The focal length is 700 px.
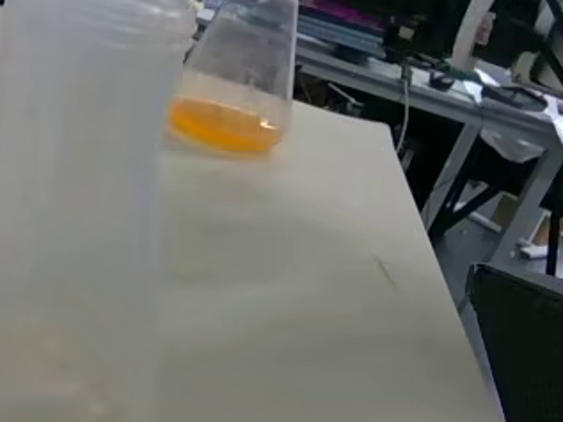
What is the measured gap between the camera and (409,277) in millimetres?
382

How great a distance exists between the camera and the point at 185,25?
0.474 ft

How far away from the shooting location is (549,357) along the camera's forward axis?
0.280 feet

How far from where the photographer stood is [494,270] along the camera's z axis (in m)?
0.102

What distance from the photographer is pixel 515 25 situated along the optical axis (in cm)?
39.2

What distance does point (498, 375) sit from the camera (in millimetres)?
100

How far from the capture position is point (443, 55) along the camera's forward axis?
40.9cm

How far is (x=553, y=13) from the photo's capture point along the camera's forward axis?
383 mm

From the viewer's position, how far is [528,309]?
9.1 cm
